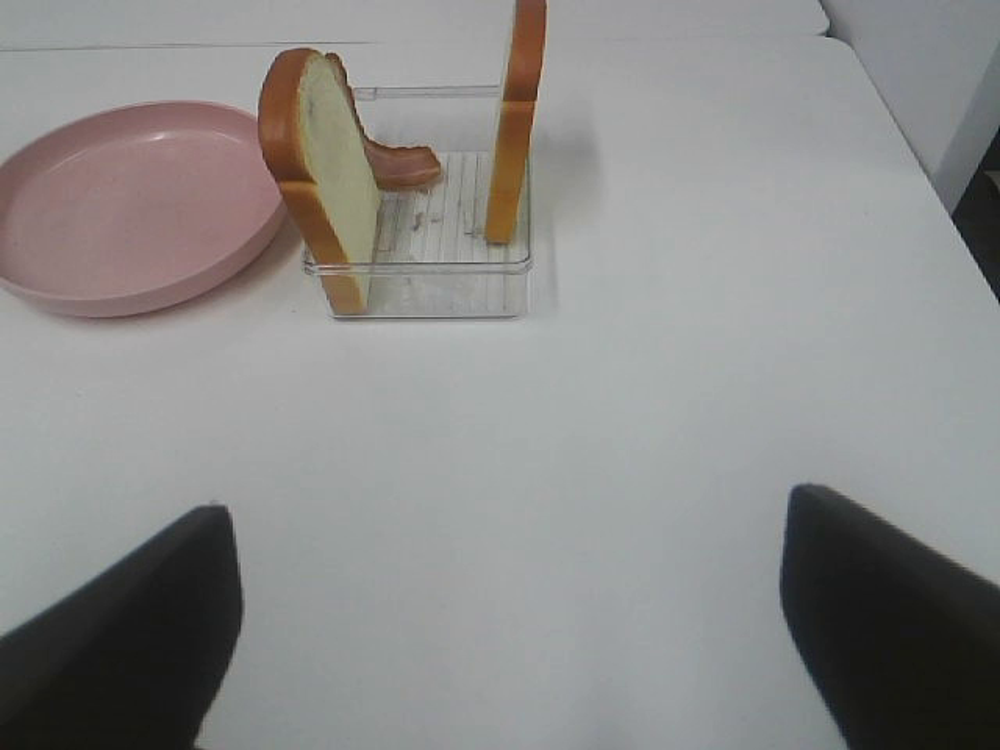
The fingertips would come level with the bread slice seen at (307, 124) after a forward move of 0.31 metres.
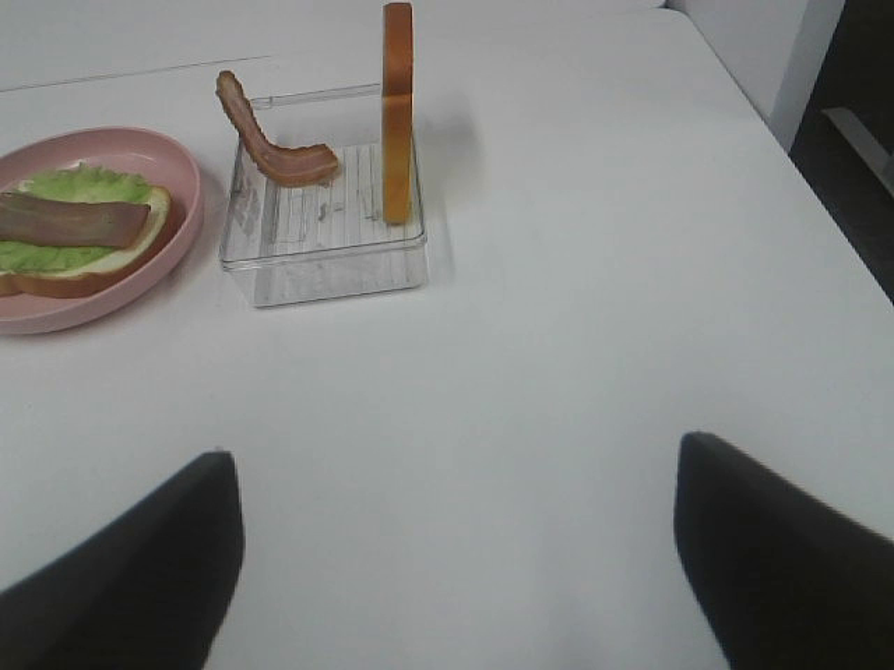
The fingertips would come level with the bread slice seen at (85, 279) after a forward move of 0.36 metres.
